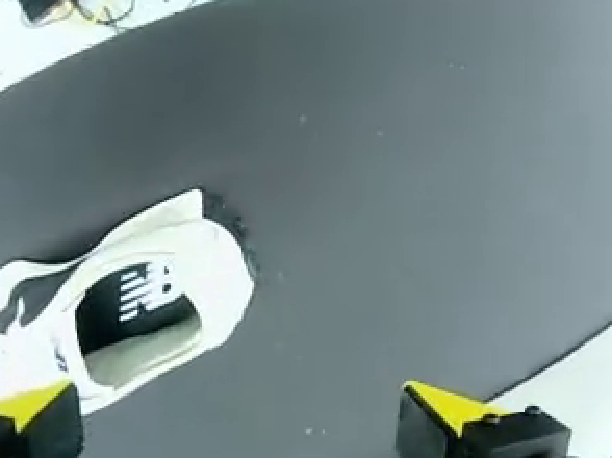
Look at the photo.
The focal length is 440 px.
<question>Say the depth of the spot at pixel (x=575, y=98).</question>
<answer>About 346 mm</answer>
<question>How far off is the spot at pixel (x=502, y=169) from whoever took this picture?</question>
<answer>About 344 mm</answer>
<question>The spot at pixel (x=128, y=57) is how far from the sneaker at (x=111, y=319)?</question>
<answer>About 191 mm</answer>
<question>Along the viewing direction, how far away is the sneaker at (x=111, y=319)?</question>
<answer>About 294 mm</answer>
